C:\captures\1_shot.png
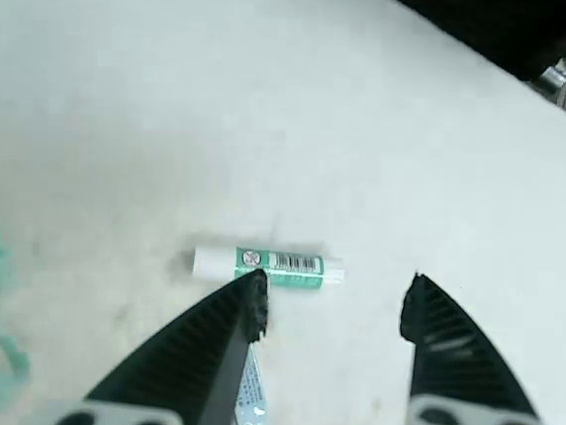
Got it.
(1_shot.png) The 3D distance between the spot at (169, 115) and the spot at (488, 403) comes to twenty-four centimetres.
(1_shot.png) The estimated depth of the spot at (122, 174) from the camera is twenty-five centimetres.
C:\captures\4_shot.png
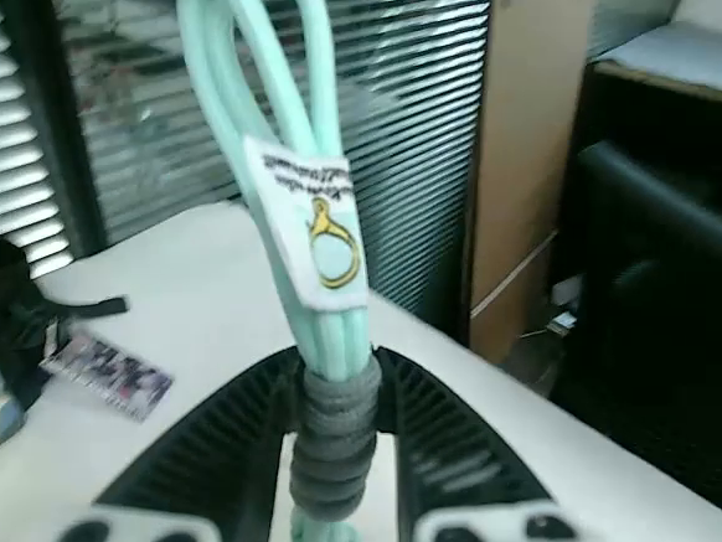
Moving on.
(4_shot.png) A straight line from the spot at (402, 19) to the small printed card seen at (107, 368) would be sixty-five centimetres long.
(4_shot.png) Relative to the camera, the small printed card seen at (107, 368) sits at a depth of forty-nine centimetres.
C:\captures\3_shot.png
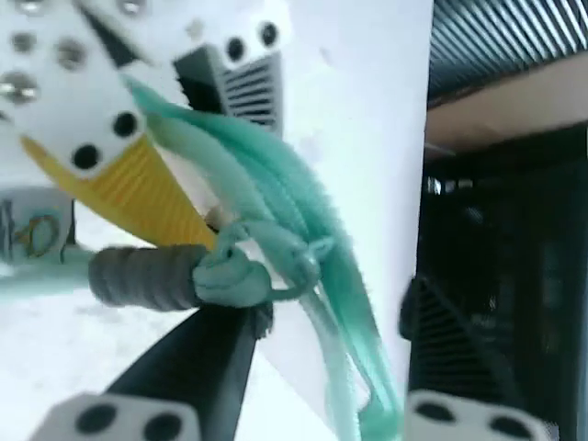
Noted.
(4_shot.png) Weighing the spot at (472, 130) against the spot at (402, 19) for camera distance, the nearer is the spot at (402, 19).
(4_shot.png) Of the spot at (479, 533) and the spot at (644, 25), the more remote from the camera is the spot at (644, 25).
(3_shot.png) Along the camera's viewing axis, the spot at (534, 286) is fifty centimetres out.
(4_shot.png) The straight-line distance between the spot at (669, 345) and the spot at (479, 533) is fifty-five centimetres.
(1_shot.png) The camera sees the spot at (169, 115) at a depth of twenty-seven centimetres.
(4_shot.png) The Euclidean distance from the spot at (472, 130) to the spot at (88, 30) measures seventy-three centimetres.
